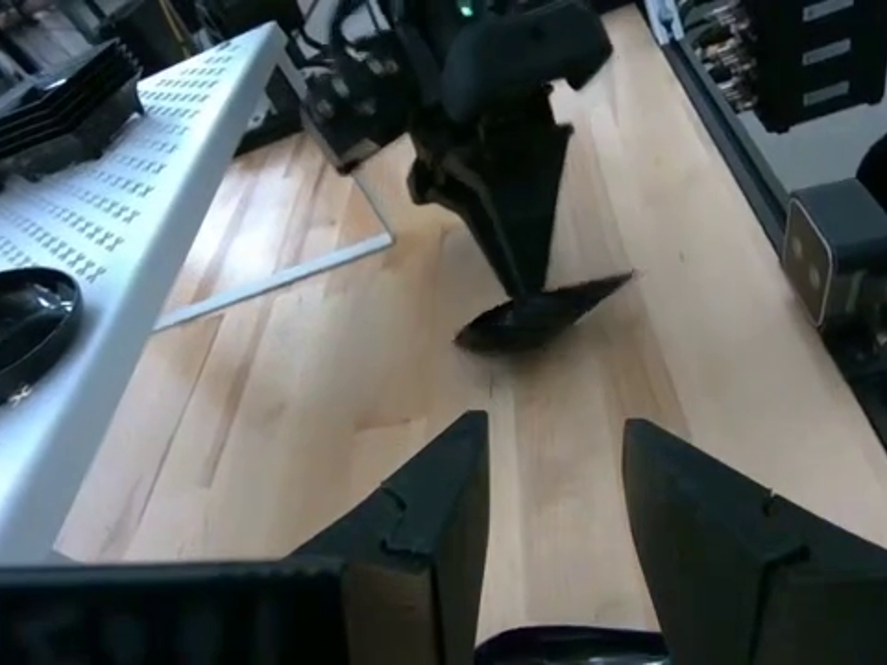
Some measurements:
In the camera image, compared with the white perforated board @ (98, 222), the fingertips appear lower.
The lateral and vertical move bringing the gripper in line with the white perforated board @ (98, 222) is 16 centimeters left and 2 centimeters up.
